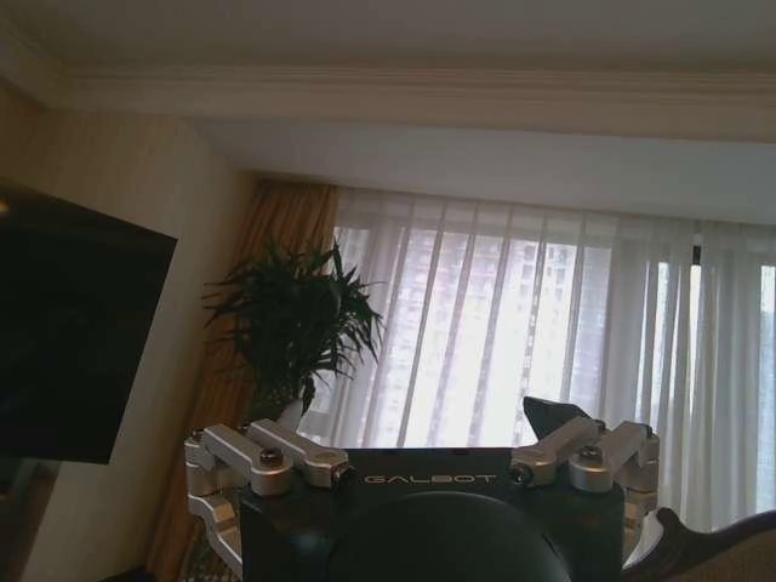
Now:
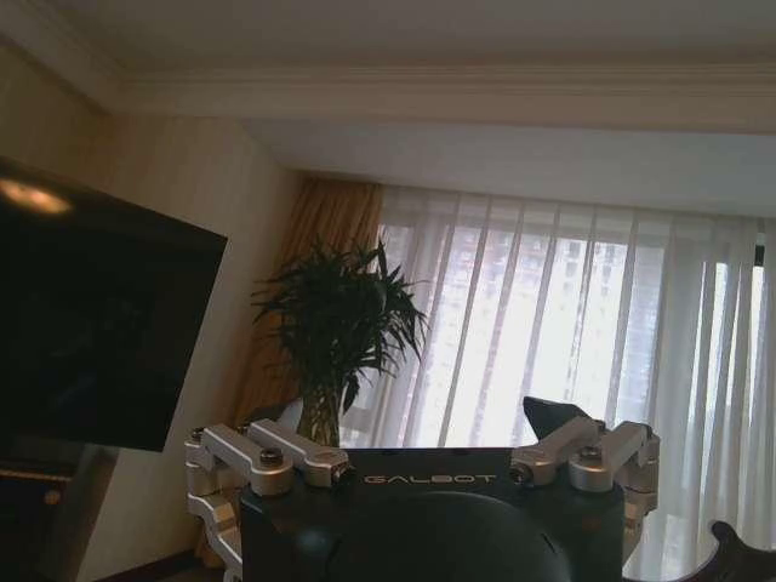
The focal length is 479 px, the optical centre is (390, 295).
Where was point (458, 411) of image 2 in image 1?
[417, 412]
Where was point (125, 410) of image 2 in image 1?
[67, 421]
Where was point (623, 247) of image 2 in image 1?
[573, 249]
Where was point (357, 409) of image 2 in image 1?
[314, 412]
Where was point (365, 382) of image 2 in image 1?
[322, 385]
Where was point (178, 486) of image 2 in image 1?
[127, 499]
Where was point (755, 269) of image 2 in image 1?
[693, 268]
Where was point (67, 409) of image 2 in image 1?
[0, 421]
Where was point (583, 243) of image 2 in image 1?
[536, 244]
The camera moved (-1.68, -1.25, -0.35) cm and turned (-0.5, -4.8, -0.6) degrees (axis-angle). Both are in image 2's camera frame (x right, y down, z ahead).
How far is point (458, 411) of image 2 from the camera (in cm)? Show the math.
Match in image 1: (417, 412)
Lens distortion: small
With the camera's turn undone = (417, 412) rotated by (0.5, 4.8, 0.6) degrees = (456, 409)
Disparity in x = 456 − 458 = -2 px, too small to triangulate
Depth ≈ 244.7 cm
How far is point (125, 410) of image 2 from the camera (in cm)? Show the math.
Match in image 1: (67, 421)
Lens distortion: small
With the camera's turn undone = (67, 421) rotated by (0.5, 4.8, 0.6) degrees = (122, 407)
Disparity in x = 122 − 125 = -3 px, too small to triangulate
Depth ≈ 182.1 cm
